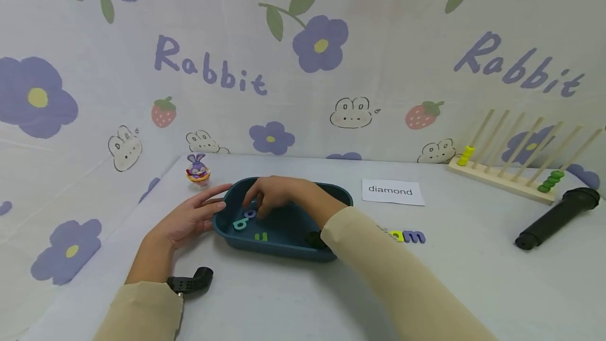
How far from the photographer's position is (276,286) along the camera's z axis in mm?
391

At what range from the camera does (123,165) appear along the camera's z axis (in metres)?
0.49

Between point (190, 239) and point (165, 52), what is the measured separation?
0.44 meters

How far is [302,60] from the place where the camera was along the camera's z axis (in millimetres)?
496

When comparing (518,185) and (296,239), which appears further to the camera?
(518,185)

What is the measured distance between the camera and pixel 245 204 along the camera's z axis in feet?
1.62

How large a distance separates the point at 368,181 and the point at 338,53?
0.32m

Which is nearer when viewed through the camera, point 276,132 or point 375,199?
point 375,199

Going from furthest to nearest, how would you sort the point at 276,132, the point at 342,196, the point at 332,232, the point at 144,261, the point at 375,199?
1. the point at 276,132
2. the point at 375,199
3. the point at 342,196
4. the point at 144,261
5. the point at 332,232

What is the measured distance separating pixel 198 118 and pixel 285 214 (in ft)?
1.24

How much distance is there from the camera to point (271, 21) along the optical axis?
0.46 m

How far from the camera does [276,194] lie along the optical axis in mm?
413

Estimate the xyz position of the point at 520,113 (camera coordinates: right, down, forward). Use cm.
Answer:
(44.9, -12.6, 49.7)

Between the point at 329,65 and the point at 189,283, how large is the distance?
1.630ft

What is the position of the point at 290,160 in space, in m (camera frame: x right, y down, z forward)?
(-0.021, -0.027, 0.685)

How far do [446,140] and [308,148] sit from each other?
0.35m

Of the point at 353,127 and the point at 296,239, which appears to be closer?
the point at 296,239

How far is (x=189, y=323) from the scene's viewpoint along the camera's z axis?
35.6cm

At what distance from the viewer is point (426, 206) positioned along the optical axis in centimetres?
52.7

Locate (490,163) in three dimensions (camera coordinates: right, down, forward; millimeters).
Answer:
(476, -17, 612)

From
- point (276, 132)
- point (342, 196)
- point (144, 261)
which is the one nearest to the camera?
point (144, 261)

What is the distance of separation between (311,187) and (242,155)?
36.6cm

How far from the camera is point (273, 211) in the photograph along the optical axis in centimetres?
48.4
